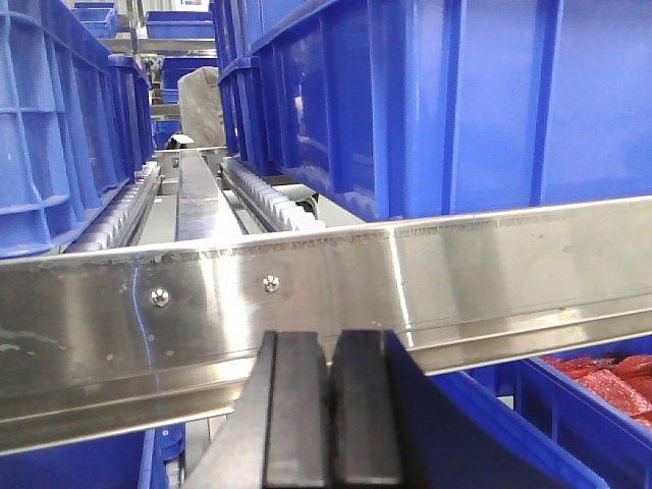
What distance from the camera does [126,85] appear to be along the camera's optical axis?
2.413 ft

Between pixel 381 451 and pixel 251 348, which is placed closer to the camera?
pixel 381 451

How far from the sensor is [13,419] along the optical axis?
0.780 feet

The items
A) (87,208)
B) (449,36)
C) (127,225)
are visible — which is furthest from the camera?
(127,225)

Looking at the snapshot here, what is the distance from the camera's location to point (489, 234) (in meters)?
0.29

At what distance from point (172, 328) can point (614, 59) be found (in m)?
0.31

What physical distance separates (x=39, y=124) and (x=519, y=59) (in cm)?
28.6

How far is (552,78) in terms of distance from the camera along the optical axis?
0.30 meters

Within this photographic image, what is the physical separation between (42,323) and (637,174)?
0.37 meters

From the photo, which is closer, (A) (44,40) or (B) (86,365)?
(B) (86,365)

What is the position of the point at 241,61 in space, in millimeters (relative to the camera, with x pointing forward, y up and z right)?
(719, 239, -118)

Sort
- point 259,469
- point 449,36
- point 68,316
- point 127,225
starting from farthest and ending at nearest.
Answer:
1. point 127,225
2. point 449,36
3. point 68,316
4. point 259,469

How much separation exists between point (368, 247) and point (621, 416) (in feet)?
1.99

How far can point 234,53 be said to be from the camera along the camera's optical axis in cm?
84.2

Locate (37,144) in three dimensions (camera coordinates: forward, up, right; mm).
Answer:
(288, 48, -164)

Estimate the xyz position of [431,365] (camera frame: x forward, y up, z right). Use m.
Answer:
(0.292, -0.080, 0.062)

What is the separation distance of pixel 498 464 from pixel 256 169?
739 mm

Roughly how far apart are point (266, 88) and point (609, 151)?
441mm

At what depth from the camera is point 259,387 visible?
91 millimetres

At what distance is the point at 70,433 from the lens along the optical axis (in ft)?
0.81

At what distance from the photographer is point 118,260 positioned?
0.24 meters

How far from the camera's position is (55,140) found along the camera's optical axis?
313 millimetres

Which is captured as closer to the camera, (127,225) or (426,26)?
(426,26)
